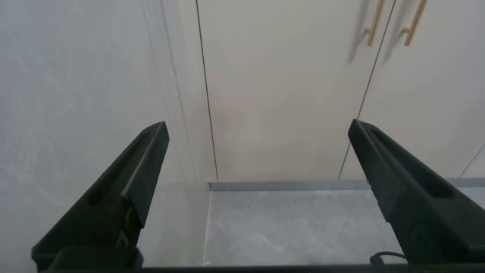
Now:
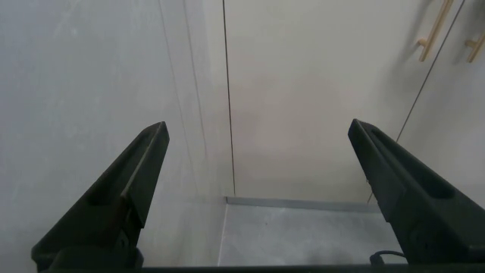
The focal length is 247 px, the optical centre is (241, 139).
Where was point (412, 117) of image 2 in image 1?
[368, 97]
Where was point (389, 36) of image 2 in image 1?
[339, 27]
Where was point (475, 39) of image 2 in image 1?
[409, 25]
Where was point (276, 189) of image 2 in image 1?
[255, 173]
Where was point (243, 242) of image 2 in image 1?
[228, 225]
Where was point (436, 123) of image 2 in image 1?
[389, 102]
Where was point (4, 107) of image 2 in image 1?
[39, 68]
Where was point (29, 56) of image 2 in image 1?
[52, 34]
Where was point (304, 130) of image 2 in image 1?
[275, 115]
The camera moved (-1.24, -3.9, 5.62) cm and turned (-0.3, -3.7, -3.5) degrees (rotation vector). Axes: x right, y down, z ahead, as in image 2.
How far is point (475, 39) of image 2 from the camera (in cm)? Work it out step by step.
In image 1: (409, 25)
Lens distortion: small
Without the rotation = (409, 25) rotated by (0.3, 3.7, 3.5) degrees = (441, 29)
Disparity in x = 441 - 475 = -34 px
Pixels from centre = 441 - 241 = 200 px
Depth = (focal length * move right - pixels from centre * move ahead) / disparity = (247 * (-1.24) - 200 * 5.62) / (-34) = (-306.28 - 1124) / (-34) = -1430.28 / (-34) = 42.1 cm
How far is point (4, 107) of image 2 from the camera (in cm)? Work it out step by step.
In image 1: (39, 68)
Lens distortion: small
Without the rotation = (39, 68) rotated by (0.3, 3.7, 3.5) degrees = (68, 59)
Disparity in x = 68 - 4 = 64 px
Pixels from centre = 68 - 241 = -173 px
Depth = (focal length * move right - pixels from centre * move ahead) / disparity = (247 * (-1.24) - (-173) * 5.62) / 64 = (-306.28 - (-972.26)) / 64 = 665.98 / 64 = 10.4 cm
